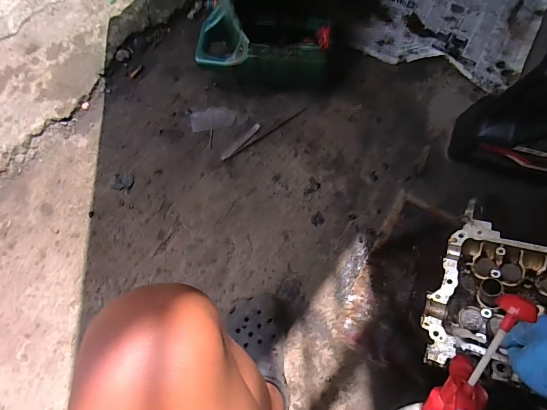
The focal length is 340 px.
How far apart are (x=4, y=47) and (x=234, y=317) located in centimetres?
79.4

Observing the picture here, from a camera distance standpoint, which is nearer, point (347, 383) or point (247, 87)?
point (347, 383)

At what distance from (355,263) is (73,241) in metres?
0.551

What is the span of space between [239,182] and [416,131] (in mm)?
383

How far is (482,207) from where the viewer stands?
66.9 centimetres

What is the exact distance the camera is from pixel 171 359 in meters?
0.188

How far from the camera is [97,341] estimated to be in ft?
0.657

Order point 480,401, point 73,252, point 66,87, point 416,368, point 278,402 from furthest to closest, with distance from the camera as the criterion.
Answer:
point 66,87 > point 73,252 > point 416,368 > point 278,402 > point 480,401

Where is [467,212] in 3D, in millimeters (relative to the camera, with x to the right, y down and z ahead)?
(325, 13, 563)

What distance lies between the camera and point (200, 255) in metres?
0.644

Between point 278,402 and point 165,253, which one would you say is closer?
point 278,402

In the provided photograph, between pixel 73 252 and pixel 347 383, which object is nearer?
pixel 347 383

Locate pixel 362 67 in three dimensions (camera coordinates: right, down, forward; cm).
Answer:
(19.6, -30.5, 74.3)

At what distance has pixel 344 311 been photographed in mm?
618

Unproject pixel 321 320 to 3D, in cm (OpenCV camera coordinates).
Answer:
(8.7, 21.1, 61.6)

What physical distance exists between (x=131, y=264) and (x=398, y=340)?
20.24 inches

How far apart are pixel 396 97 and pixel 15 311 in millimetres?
862

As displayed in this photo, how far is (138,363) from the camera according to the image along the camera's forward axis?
18.4 centimetres

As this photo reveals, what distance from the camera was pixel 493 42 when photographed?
75.9 centimetres

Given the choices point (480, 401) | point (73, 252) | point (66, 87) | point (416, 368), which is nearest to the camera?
point (480, 401)

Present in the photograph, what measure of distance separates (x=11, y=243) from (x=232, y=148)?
1.573ft

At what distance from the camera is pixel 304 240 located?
64.9cm

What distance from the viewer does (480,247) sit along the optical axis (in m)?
0.547
